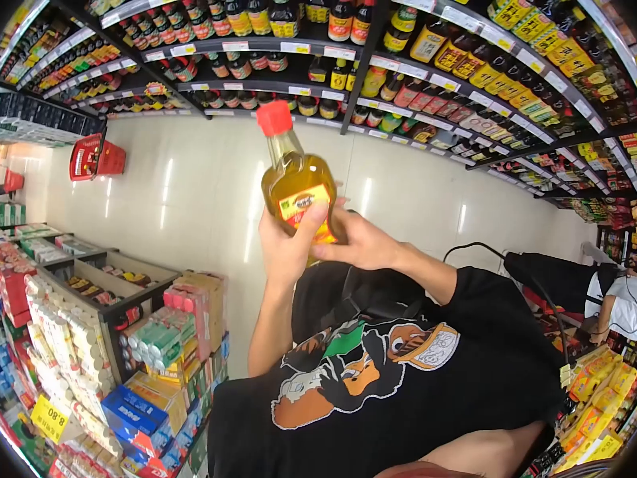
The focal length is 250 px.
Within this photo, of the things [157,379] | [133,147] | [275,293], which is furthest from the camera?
[133,147]

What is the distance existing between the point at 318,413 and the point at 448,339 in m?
0.172

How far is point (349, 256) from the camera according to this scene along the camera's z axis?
1.061 feet

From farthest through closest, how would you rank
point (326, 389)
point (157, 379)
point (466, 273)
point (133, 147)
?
1. point (133, 147)
2. point (157, 379)
3. point (466, 273)
4. point (326, 389)

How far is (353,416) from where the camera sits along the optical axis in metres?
0.202

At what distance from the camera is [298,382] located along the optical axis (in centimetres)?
30.4

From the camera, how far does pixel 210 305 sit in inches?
44.82

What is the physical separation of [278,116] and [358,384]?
0.288 m

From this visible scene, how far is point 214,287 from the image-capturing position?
1.171m

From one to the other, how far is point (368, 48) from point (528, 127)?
68.0cm

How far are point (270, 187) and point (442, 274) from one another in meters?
0.290

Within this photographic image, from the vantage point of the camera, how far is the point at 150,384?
749 mm

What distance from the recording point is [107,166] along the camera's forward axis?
107.8 centimetres

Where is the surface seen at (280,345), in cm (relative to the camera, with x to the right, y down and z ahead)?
(-6.2, 17.4, 37.0)

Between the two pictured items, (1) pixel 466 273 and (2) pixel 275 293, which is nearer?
(2) pixel 275 293

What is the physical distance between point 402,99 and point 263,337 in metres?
0.927

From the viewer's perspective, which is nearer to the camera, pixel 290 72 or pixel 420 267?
pixel 420 267

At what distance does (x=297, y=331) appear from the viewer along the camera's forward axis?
1.676ft

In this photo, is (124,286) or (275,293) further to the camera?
(124,286)

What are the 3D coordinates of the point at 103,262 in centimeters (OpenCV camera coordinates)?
(-142.3, 16.6, 114.6)

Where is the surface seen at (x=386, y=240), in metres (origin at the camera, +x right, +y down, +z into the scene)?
(0.097, 0.003, 0.339)

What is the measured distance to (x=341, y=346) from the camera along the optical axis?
0.343m

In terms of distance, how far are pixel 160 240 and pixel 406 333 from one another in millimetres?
1738
